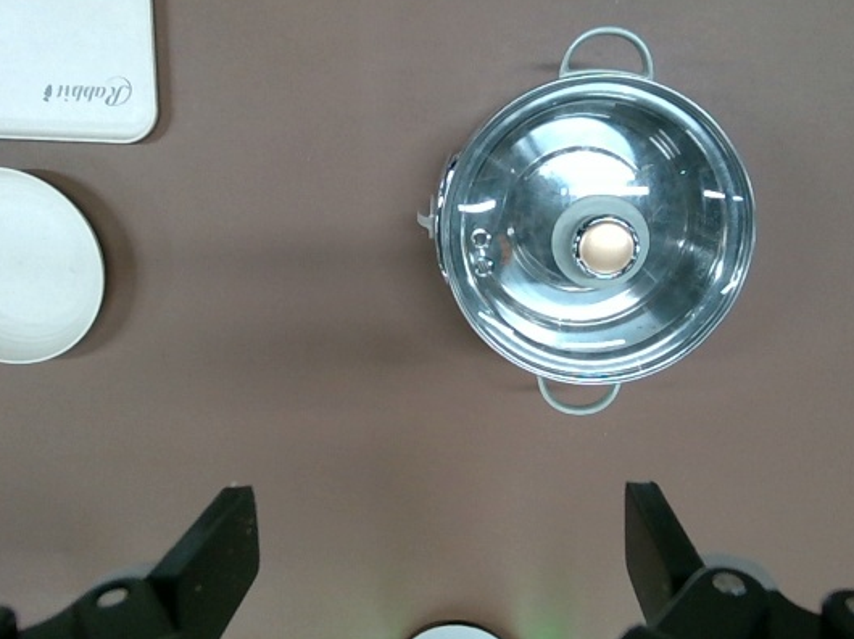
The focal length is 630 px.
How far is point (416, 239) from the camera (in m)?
0.619
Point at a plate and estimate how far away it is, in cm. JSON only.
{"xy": [20, 266], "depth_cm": 63.2}
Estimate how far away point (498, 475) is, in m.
0.663
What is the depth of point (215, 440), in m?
0.666
